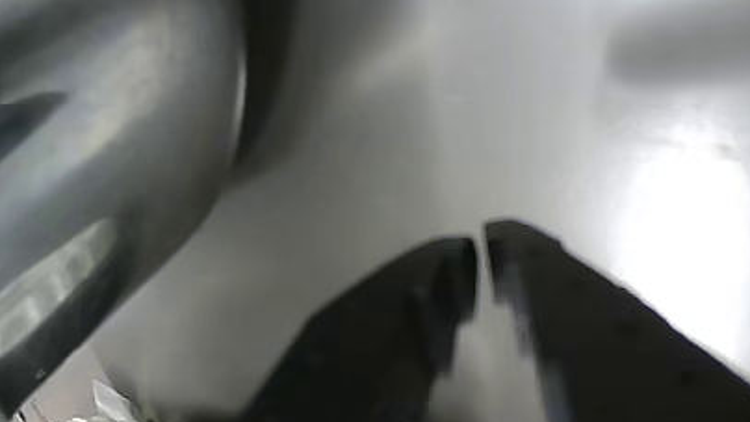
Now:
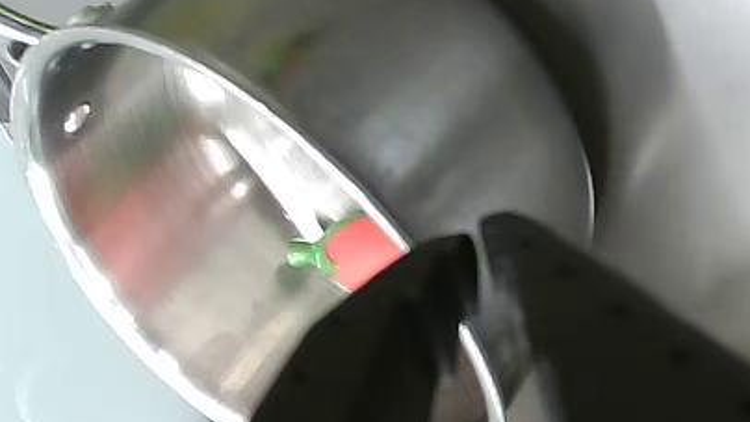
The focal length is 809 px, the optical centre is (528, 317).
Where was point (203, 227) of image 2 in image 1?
out of view
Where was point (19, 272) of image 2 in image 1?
out of view
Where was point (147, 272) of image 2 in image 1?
out of view
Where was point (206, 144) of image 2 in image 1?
out of view
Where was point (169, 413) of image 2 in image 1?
out of view
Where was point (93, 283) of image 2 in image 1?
out of view
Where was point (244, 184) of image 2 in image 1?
out of view
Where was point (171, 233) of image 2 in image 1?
out of view
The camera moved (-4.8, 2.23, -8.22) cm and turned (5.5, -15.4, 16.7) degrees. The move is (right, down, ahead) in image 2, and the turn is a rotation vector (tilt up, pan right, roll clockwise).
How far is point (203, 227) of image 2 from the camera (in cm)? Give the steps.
In image 1: out of view, so can't triangulate
Depth ≈ 33.7 cm
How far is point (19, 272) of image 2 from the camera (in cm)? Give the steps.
In image 1: out of view, so can't triangulate
Depth ≈ 45.0 cm
